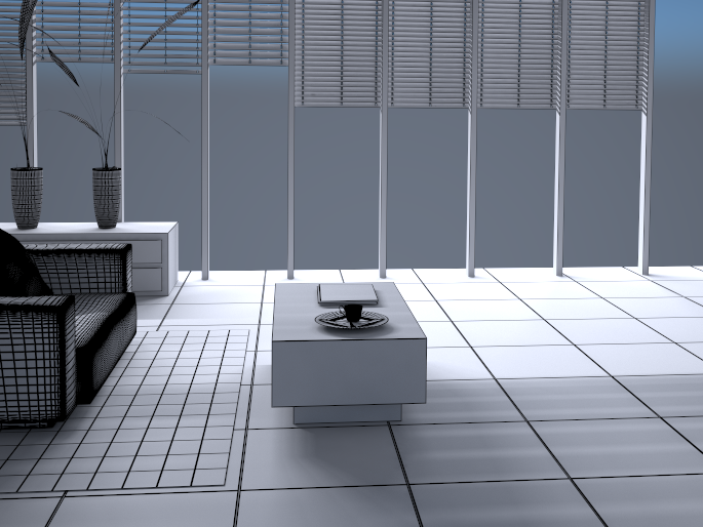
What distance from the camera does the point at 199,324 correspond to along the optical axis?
18.7ft

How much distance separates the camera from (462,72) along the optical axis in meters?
7.06

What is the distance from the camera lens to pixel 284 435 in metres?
3.87

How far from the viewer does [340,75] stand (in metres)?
7.00

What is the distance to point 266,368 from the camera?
15.7 ft

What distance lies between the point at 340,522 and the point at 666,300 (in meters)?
4.04

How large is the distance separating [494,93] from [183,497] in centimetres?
472

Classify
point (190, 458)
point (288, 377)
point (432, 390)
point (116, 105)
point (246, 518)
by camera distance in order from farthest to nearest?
point (116, 105) → point (432, 390) → point (288, 377) → point (190, 458) → point (246, 518)

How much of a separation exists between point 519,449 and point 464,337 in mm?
1720

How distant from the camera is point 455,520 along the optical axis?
10.2 ft

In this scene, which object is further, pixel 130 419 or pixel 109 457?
pixel 130 419

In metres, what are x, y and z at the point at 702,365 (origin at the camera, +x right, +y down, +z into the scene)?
(1.87, 0.54, 4.84)

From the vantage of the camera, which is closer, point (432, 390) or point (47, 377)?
point (47, 377)

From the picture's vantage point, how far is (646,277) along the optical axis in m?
7.24

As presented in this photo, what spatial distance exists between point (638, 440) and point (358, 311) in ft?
4.22

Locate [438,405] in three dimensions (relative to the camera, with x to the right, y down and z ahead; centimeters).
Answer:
(40, 64, 423)

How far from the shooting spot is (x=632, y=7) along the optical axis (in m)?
7.09

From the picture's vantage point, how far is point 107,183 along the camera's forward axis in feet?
21.4

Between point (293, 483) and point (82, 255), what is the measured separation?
228cm

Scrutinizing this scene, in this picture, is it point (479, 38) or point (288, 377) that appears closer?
point (288, 377)

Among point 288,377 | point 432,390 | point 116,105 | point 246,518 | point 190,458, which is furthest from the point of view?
point 116,105

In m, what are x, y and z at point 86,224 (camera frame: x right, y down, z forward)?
(-1.98, -0.30, 6.86)

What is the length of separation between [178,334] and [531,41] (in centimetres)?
367
